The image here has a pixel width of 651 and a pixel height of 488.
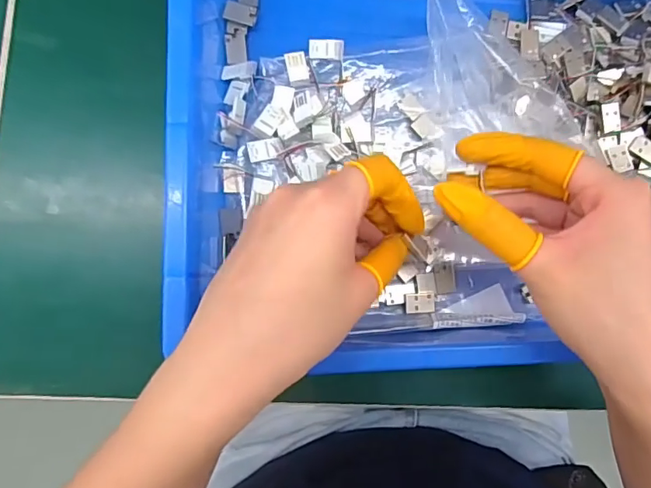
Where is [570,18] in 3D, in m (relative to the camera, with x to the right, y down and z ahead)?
(0.161, -0.149, 0.308)

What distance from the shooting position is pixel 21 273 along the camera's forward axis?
318 mm

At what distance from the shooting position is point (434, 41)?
0.284 metres

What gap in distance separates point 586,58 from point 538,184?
130 mm

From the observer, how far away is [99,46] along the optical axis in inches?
12.75

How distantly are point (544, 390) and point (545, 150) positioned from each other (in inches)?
6.68

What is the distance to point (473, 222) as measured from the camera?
0.685ft

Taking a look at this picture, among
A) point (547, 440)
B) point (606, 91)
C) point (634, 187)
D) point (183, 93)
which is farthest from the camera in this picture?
point (547, 440)

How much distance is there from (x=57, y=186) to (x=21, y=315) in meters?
0.073

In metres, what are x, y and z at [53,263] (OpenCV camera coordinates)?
(-0.146, 0.010, 0.318)

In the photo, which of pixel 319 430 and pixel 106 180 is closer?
pixel 106 180

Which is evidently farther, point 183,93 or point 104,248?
point 104,248

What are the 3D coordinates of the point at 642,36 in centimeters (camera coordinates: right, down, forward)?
(20.8, -13.7, 29.8)

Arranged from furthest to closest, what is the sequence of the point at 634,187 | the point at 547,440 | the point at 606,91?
the point at 547,440 → the point at 606,91 → the point at 634,187

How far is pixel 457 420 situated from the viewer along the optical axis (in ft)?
1.465

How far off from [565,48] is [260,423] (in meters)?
0.408

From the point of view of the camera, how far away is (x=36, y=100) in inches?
12.79

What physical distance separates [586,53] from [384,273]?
7.97 inches

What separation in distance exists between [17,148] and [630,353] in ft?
1.116

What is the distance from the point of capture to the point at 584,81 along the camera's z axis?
0.295 m

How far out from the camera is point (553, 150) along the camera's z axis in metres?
0.214

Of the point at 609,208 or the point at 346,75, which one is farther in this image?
the point at 346,75

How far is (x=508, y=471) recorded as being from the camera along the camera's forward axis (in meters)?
0.386
